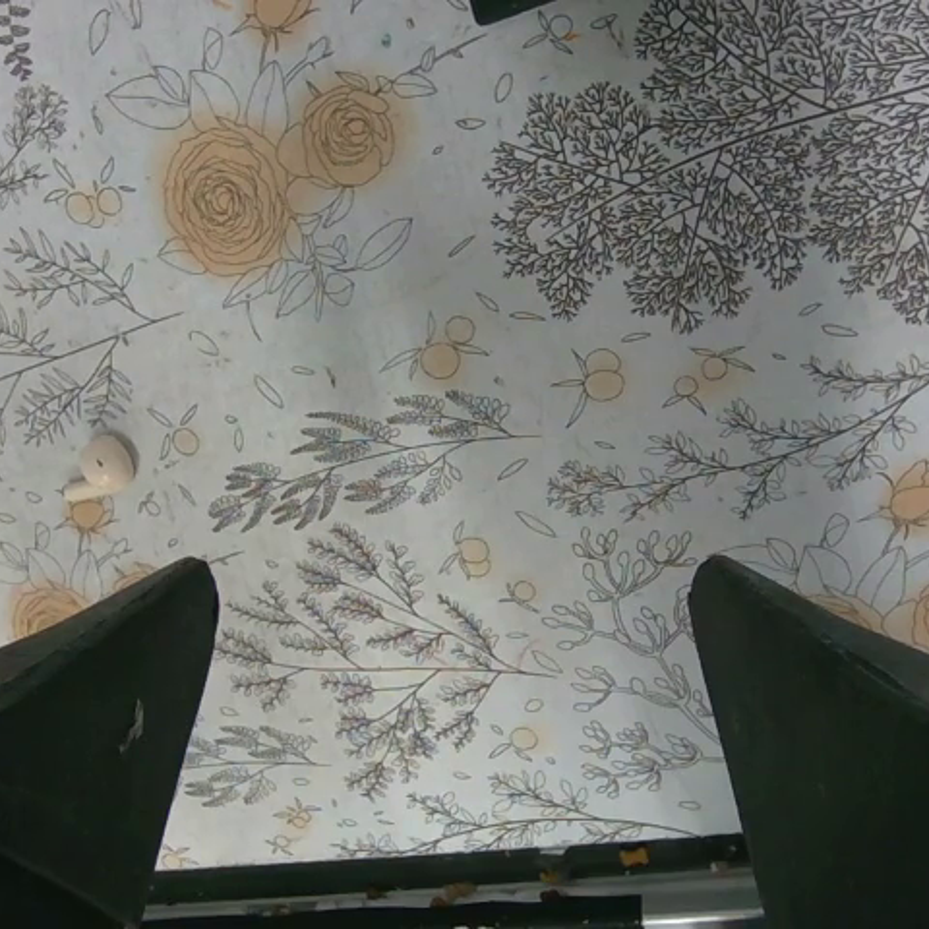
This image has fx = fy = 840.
[INFO] the floral table cover at pixel [790, 291] offset from gripper (L/R): right 0.089 metres
[INFO] approach-axis distance from the jaw tips to the floral table cover at pixel [790, 291]: 0.096 metres
